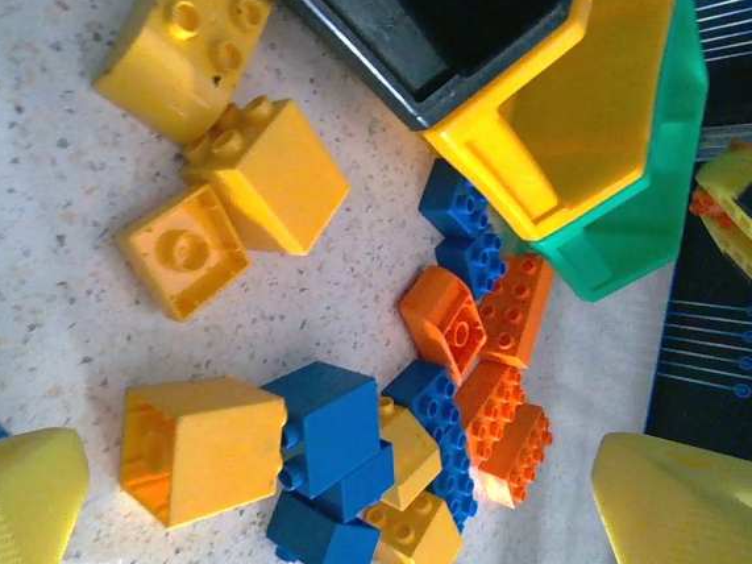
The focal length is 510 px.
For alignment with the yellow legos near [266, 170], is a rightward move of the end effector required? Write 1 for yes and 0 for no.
0
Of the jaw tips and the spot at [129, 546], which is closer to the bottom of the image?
The spot at [129, 546].
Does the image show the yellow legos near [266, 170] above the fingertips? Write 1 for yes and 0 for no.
1.
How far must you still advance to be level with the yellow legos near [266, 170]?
0.080 m.
